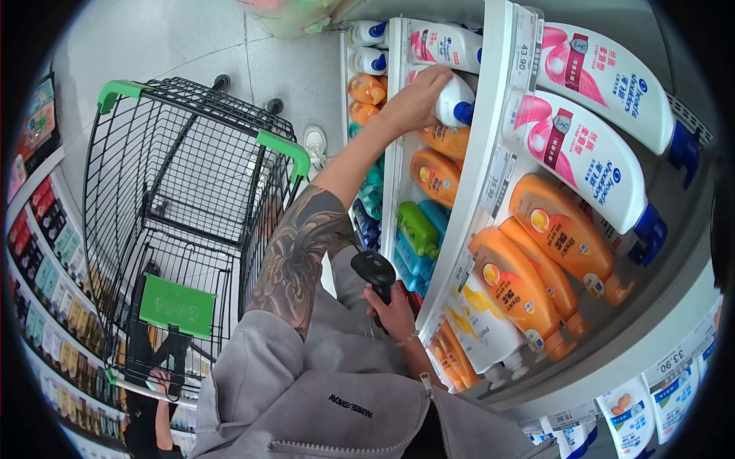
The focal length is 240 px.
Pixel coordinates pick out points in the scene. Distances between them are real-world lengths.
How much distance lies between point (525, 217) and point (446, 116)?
0.211m

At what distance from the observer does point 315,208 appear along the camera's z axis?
0.267 meters

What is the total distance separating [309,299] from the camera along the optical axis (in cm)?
23.4

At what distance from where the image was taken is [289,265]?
236 millimetres

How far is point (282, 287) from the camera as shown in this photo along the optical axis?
8.46 inches

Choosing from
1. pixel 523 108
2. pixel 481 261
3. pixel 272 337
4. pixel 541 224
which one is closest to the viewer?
pixel 272 337

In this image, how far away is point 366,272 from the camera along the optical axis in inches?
17.19

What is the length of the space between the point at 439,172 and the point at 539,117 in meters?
0.348

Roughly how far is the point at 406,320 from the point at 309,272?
0.251 m

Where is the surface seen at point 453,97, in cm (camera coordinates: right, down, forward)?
(13.7, -22.1, 32.1)

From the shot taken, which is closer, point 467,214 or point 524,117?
point 524,117

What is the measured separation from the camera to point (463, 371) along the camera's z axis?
1.588 ft

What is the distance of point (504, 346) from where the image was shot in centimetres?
33.5

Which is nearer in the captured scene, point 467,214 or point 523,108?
point 523,108

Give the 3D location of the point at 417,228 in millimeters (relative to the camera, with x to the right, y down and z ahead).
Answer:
(133, -13, 641)

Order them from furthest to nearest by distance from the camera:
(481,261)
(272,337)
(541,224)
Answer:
(481,261)
(541,224)
(272,337)

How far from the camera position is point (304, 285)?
23.2cm

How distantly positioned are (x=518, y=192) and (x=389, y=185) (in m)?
0.395

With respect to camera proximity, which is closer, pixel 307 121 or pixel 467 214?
pixel 467 214

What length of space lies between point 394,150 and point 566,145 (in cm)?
46.4

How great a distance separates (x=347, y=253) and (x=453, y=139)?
0.406 m

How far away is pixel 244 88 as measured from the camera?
0.739 m

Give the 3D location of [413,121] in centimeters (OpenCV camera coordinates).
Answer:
(7.2, -18.1, 34.9)
